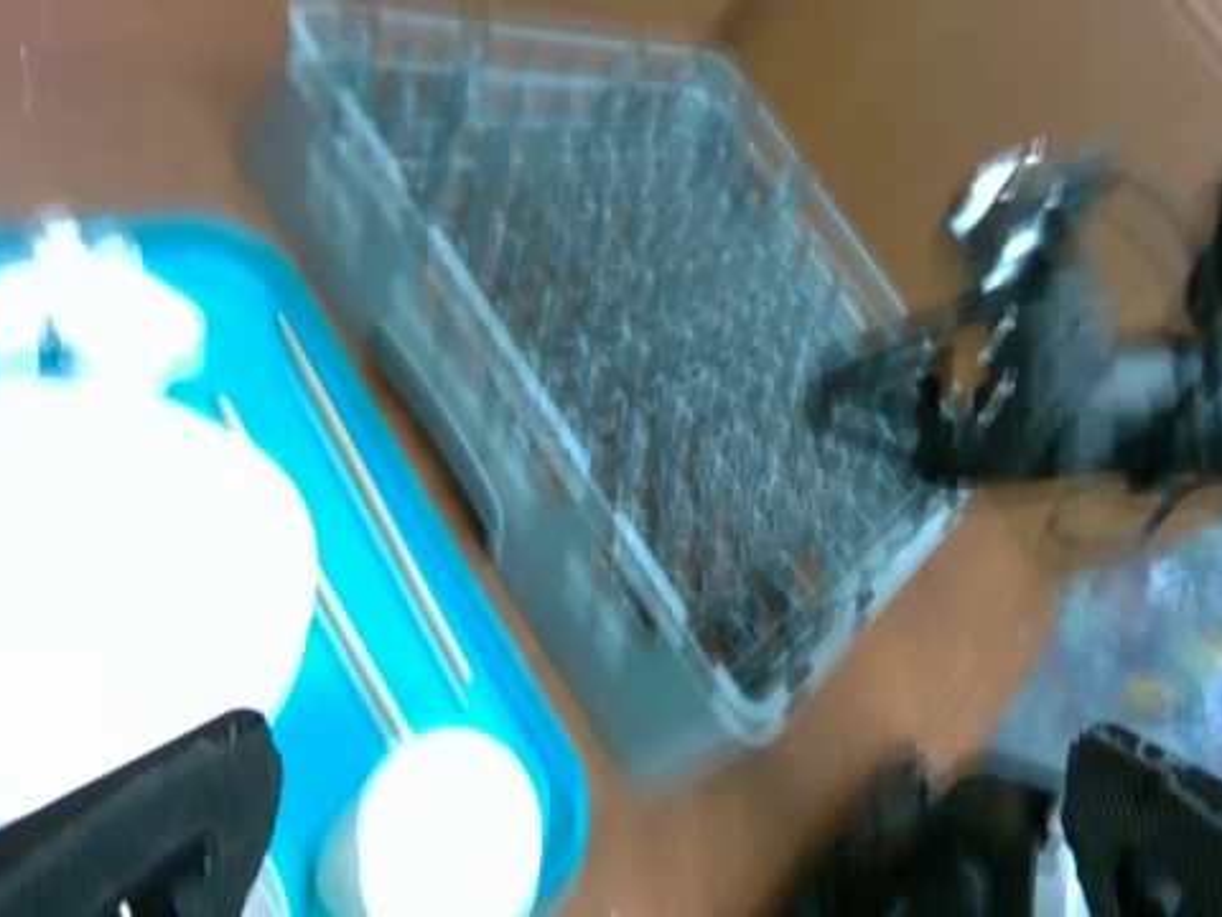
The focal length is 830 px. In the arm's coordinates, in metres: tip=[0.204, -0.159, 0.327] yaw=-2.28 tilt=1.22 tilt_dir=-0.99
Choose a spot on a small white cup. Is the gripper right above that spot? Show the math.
Small white cup: pixel (431, 852)
Where the gripper would land: below the picture
Gap right in the picture ≈ 0.078 m
Gap up in the picture ≈ 0.046 m
Picture right, in the arm's axes = (cos(yaw), sin(yaw)) = (cos(-2.28), sin(-2.28)) = (-0.651, -0.759)
Picture up, in the arm's axes = (-sin(yaw), cos(yaw)) = (0.759, -0.651)
Move = gap right × picture right + gap up × picture up = 0.078 × (-0.651, -0.759) + 0.046 × (0.759, -0.651) = (-0.016, -0.089) m
Target = tip + move = (0.204, -0.159) + (-0.016, -0.089) = (0.188, -0.248) m
Distance to move = √((-0.016)² + (-0.089)²) = 0.090 m
Lined up (within 0.02 m)? 0.090 ≥ 0.02, so no
